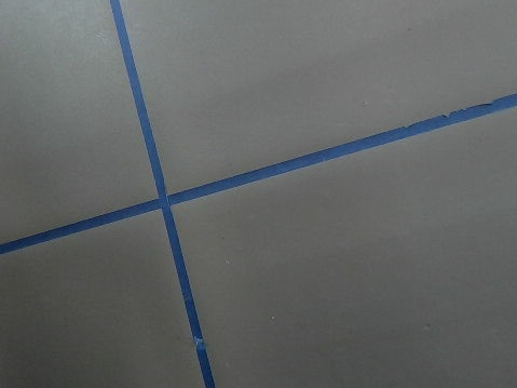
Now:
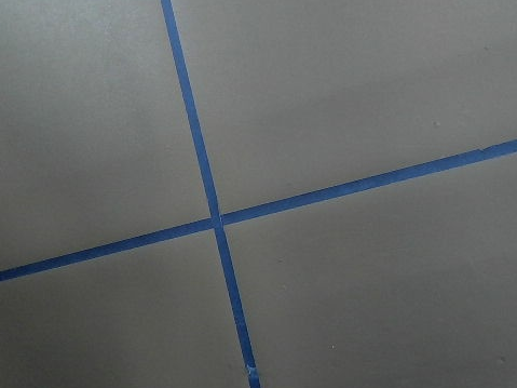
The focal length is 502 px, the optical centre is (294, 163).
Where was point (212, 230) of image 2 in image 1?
[159, 210]
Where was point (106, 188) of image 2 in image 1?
[61, 173]
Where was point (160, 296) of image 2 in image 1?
[113, 274]
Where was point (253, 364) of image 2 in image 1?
[200, 336]
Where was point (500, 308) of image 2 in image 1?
[425, 277]
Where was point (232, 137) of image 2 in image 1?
[177, 121]
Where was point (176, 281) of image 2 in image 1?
[128, 259]
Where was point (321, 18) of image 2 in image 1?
[256, 5]
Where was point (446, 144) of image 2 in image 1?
[374, 122]
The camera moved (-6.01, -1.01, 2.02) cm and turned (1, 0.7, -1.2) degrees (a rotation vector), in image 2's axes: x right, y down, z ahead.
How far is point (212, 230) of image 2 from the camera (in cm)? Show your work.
In image 1: (159, 210)
Lens distortion: small
Without the rotation = (159, 210) rotated by (-1, -0.7, 1.2) degrees = (151, 216)
Disparity in x = 151 - 212 = -61 px
Pixels from centre = 151 - 294 = -143 px
Depth = (focal length * move right - pixels from centre * move ahead) / disparity = (502 * (-6.01) - (-143) * 2.02) / (-61) = (-3017.02 - (-288.86)) / (-61) = -2728.16 / (-61) = 44.7 cm
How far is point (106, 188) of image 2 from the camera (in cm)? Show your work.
In image 1: (61, 173)
Lens distortion: small
Without the rotation = (61, 173) rotated by (-1, -0.7, 1.2) degrees = (53, 177)
Disparity in x = 53 - 106 = -53 px
Pixels from centre = 53 - 294 = -241 px
Depth = (focal length * move right - pixels from centre * move ahead) / disparity = (502 * (-6.01) - (-241) * 2.02) / (-53) = (-3017.02 - (-486.82)) / (-53) = -2530.2 / (-53) = 47.7 cm
